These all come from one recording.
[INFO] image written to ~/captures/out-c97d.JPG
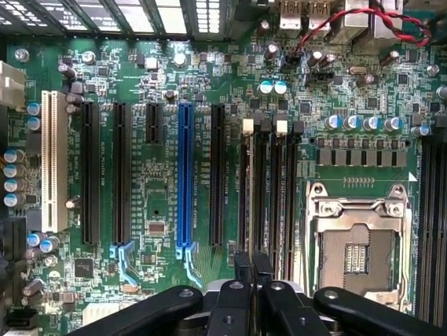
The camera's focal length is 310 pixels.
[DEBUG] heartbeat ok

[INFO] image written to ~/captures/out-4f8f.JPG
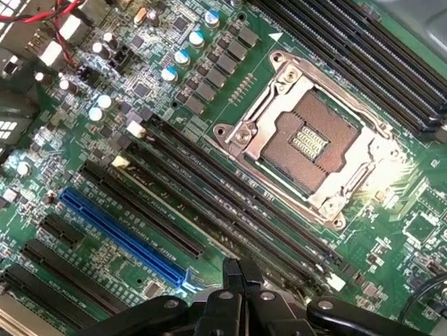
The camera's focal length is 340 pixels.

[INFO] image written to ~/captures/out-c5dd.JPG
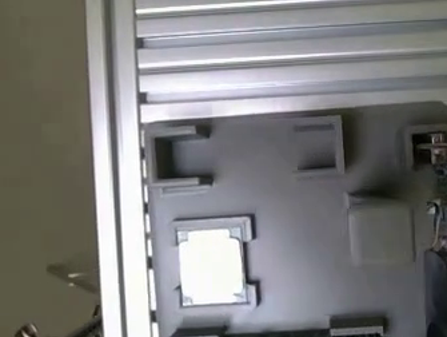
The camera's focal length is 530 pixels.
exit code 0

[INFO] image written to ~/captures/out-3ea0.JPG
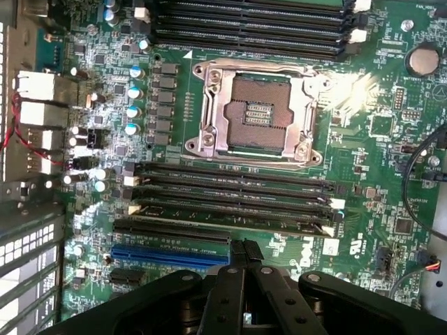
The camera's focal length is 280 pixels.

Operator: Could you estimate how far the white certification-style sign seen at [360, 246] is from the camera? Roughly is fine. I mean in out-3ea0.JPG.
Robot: 8 inches
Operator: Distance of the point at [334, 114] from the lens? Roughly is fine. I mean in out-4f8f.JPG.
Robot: 8 inches
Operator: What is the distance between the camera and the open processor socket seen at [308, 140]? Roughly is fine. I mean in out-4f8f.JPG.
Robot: 8 inches
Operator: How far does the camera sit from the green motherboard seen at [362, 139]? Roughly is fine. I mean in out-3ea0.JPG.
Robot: 8 inches
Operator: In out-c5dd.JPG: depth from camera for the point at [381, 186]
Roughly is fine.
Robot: 14 inches
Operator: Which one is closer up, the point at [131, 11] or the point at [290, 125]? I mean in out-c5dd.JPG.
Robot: The point at [290, 125]
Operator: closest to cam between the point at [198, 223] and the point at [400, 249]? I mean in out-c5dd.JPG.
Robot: The point at [400, 249]
